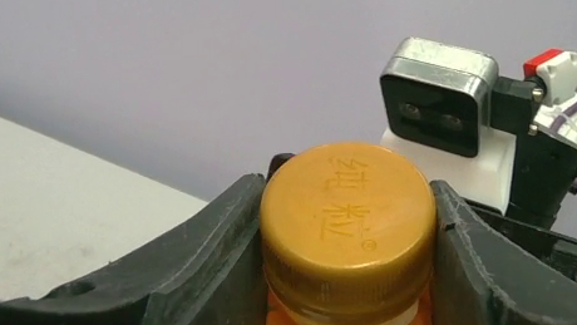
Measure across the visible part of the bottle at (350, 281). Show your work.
Actual span ≈ 3.4 cm
Endpoints: (267, 281), (428, 281)
Span in the image = 428 - 267 = 161 px
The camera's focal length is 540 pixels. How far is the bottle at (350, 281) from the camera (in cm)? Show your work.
Distance = focal length · actual span / span in the image = 540 · 3.4 / 161 = 11.4 cm
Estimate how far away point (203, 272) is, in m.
0.086
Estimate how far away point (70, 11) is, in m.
0.795
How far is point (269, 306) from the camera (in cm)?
12.7
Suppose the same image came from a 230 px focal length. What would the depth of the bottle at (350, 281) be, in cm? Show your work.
Distance = focal length · actual span / span in the image = 230 · 3.4 / 161 = 4.9 cm
